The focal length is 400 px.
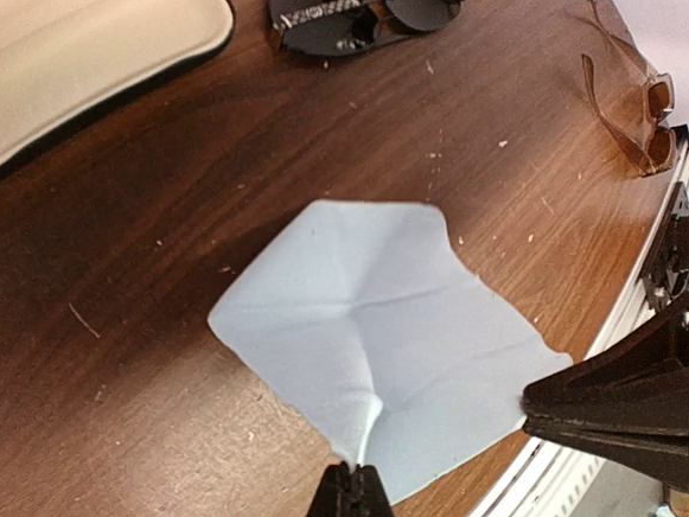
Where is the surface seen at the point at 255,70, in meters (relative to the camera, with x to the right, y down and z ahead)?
(-0.041, -0.088, 0.170)

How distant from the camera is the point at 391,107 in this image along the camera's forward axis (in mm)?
201

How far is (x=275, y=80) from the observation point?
0.17 metres

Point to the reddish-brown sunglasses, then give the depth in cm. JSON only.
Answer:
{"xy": [656, 99], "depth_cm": 34.2}

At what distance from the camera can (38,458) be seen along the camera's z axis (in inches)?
4.80

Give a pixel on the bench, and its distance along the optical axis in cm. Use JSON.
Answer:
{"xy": [110, 371], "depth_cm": 14.0}

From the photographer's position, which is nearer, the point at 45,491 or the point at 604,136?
the point at 45,491

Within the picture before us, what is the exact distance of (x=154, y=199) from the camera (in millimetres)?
151

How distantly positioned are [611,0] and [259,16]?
18.48 inches

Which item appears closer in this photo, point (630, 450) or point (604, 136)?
point (630, 450)

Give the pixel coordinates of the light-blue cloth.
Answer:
(371, 336)

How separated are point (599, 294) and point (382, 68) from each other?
0.815 ft

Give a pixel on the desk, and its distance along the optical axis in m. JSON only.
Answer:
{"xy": [134, 241], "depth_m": 0.147}

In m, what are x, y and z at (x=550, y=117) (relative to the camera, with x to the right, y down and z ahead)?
(0.156, -0.108, 0.264)

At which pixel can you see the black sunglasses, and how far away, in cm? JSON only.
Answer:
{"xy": [336, 21], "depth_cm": 17.4}

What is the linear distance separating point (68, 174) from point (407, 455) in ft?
0.54

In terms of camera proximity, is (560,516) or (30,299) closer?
(30,299)

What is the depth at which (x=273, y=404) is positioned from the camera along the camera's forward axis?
170 mm

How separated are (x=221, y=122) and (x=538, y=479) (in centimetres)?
32.1

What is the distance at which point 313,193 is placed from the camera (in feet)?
0.59

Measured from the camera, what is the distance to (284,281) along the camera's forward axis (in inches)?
6.17

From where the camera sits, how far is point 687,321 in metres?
0.10
